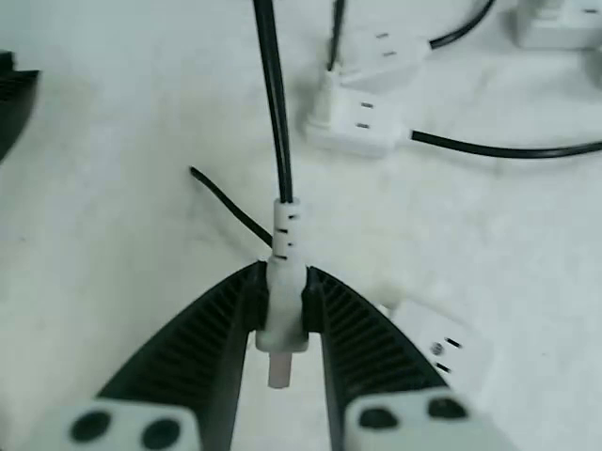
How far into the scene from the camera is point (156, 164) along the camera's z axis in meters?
0.264

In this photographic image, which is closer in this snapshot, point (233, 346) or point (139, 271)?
point (233, 346)

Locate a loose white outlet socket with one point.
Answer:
(443,343)

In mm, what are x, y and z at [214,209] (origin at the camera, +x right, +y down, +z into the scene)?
(-47, -6, 248)

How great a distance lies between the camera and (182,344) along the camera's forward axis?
0.316ft

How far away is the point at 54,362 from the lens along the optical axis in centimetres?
23.5

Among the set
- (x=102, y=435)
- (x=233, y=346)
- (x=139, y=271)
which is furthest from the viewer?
(x=139, y=271)

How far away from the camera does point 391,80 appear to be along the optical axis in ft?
0.817

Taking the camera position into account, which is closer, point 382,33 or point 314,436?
point 314,436

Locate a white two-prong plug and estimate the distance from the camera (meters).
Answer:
[282, 295], 0.124 meters

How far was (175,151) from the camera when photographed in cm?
26.4

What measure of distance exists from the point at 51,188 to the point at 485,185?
25.8 centimetres

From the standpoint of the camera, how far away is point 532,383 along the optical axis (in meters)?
0.197

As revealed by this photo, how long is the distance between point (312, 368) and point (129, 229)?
133mm

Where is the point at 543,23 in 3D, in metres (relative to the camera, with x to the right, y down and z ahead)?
(0.133, -0.106, 0.230)

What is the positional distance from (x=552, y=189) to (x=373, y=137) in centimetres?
9.5

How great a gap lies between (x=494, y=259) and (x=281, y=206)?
145mm

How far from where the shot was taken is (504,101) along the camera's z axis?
0.780ft

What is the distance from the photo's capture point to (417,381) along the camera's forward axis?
0.285 feet
